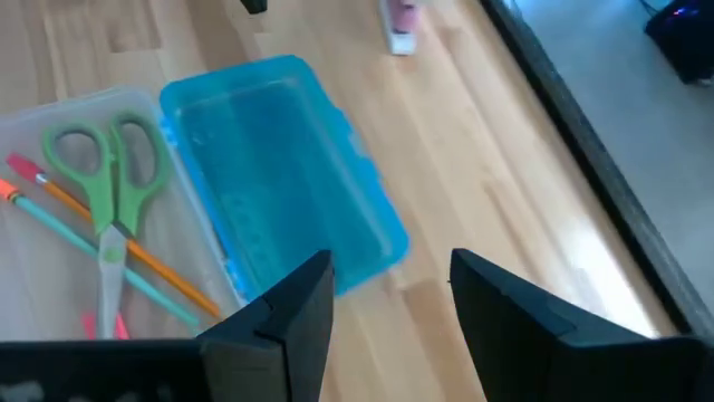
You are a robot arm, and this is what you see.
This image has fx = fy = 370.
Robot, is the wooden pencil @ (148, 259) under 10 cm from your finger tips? no
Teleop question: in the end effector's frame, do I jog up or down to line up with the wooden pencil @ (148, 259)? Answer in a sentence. For pointing at the wooden pencil @ (148, 259), the required vertical shift in the gripper's frame is down.
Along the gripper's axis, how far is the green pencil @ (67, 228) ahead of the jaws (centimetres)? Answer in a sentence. The forward distance from the fingertips along the approach axis to the green pencil @ (67, 228) is 14.8 cm.
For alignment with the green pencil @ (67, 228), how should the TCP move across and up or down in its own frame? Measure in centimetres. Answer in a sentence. The in-plane displacement from the gripper axis to the green pencil @ (67, 228) amounts to 23.0 cm to the left and 5.6 cm down.
